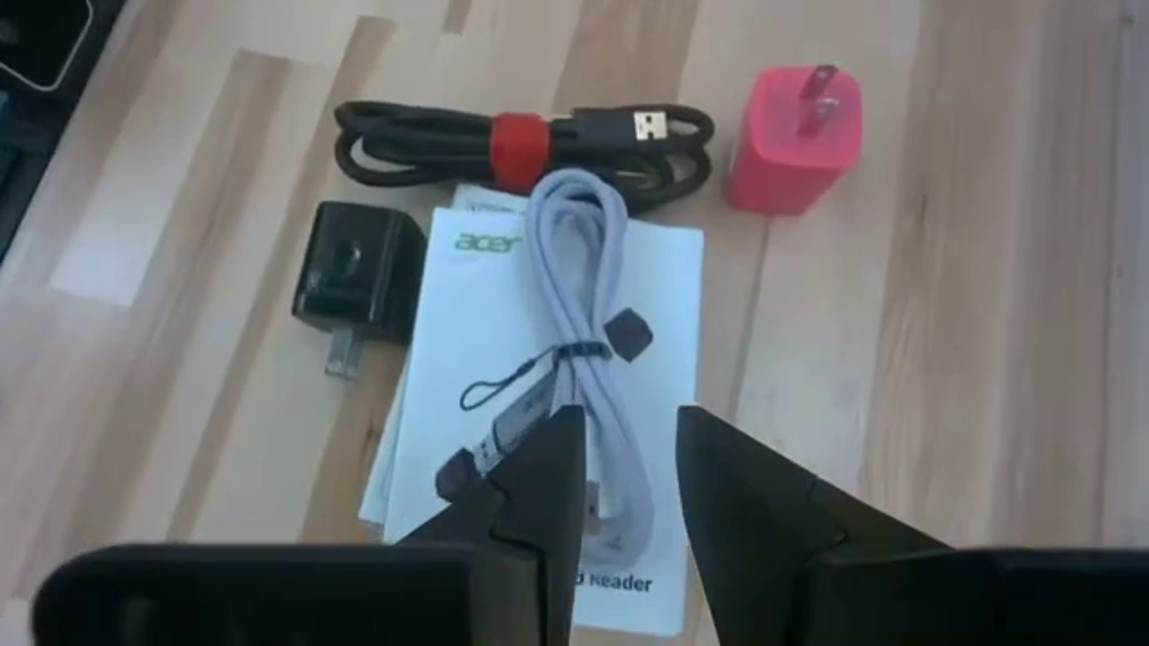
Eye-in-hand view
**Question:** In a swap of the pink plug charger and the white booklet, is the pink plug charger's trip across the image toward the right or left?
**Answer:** left

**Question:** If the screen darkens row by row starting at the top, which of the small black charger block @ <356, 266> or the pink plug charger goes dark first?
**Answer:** the pink plug charger

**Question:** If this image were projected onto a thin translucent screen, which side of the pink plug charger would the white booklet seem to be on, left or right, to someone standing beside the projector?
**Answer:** left

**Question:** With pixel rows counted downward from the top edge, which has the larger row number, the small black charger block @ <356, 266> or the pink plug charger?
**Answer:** the small black charger block

